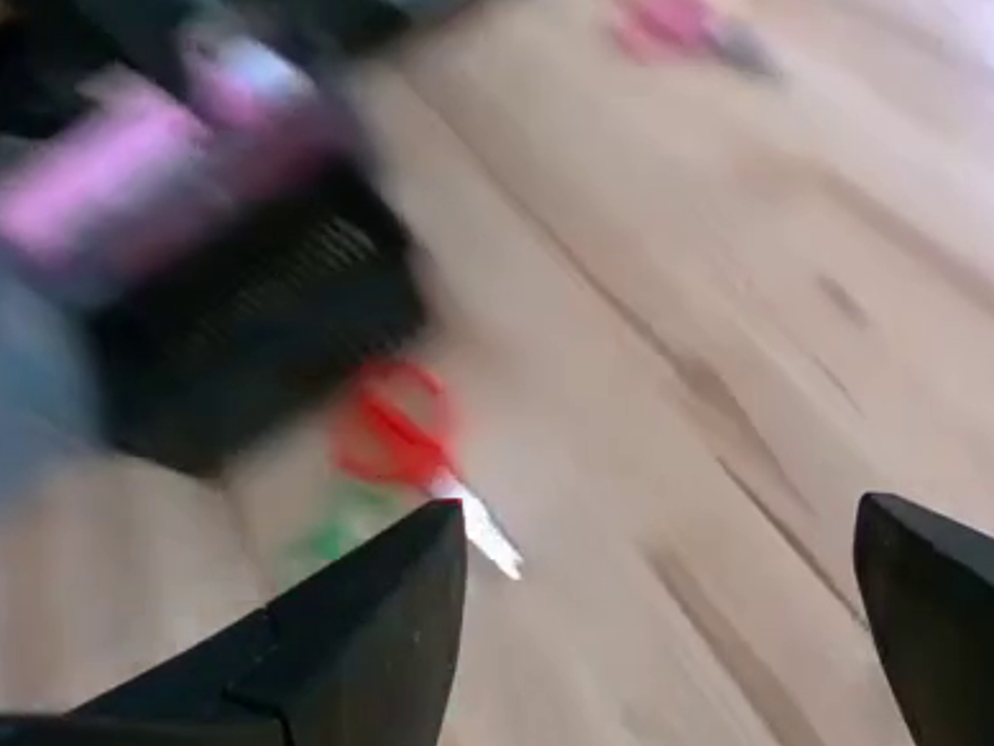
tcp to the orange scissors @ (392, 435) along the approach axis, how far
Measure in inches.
About 9.4 in.
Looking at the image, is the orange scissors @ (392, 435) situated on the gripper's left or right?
Left.
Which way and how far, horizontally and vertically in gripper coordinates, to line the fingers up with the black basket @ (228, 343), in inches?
8.1 in to the left, then 2.8 in down.
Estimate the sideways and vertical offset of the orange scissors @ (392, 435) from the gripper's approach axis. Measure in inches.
4.0 in to the left, then 3.5 in down.
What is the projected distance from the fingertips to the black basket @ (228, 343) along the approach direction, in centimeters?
About 32.0 cm.
